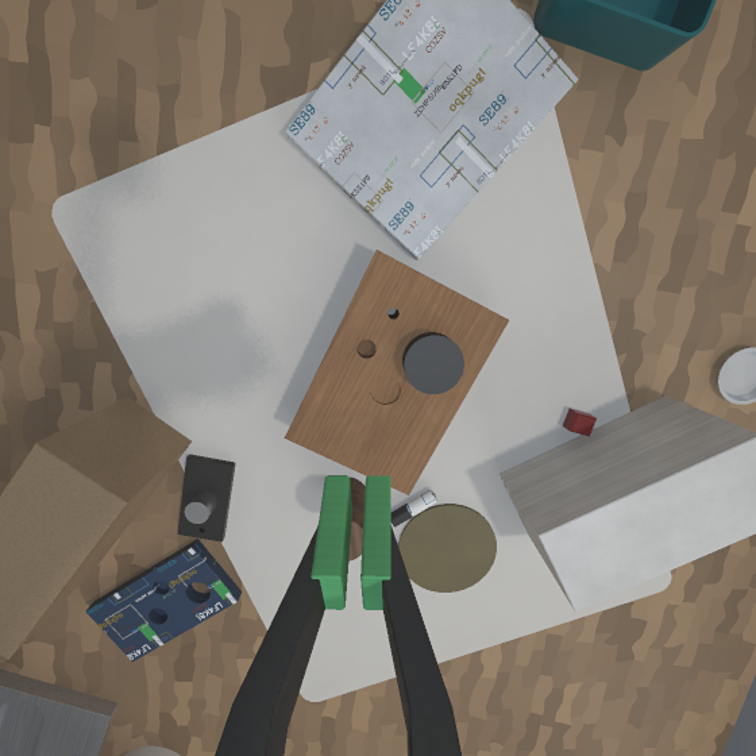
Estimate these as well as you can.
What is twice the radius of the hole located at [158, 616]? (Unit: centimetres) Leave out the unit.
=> 2
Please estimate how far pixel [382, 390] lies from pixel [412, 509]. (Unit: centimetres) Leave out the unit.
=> 13
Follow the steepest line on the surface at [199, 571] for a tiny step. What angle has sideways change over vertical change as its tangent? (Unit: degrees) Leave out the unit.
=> 90
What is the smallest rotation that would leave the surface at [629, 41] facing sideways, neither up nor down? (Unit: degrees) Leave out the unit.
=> 0
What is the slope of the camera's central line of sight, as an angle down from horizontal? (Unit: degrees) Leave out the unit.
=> 77
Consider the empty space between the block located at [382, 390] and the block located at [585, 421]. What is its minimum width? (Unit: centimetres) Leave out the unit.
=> 11
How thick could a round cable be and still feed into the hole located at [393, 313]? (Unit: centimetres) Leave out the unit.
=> 1
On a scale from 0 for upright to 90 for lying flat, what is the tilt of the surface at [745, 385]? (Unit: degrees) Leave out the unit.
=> 89
